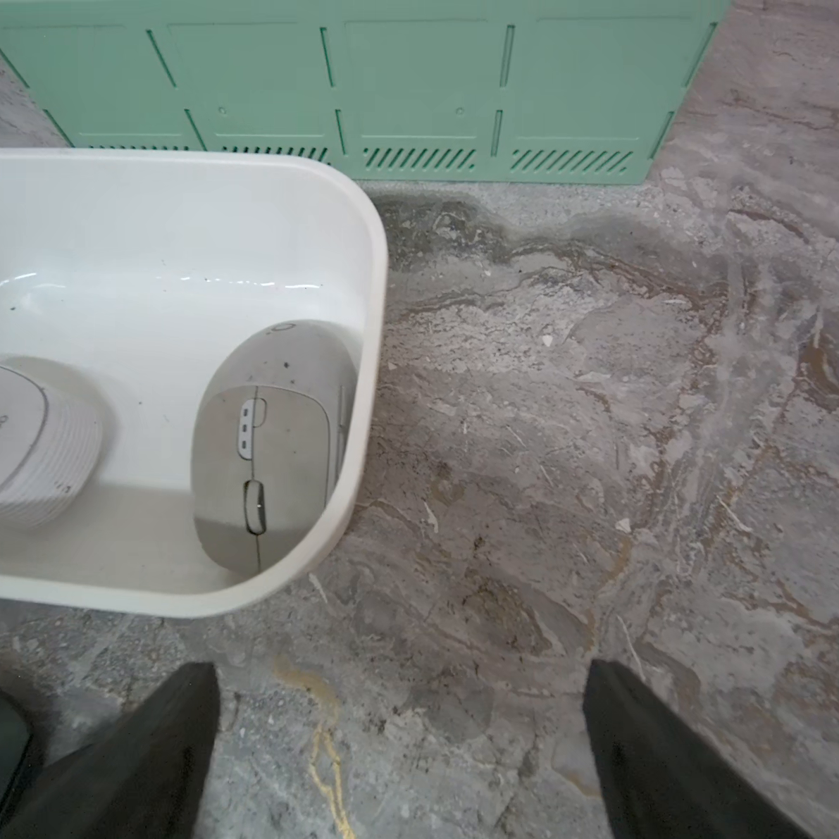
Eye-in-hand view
How far must I translate sideways so my jaws align with the grey mouse at [274, 415] (cm)? Number only. Positive means right. -5.6
vertical offset of the grey mouse at [274, 415] from the tool axis in the tool frame (cm)? Number only. Count up as positive. +0.7
After going 6.9 cm forward, am I still short of the grey mouse at [274, 415]? Reply YES or NO. YES
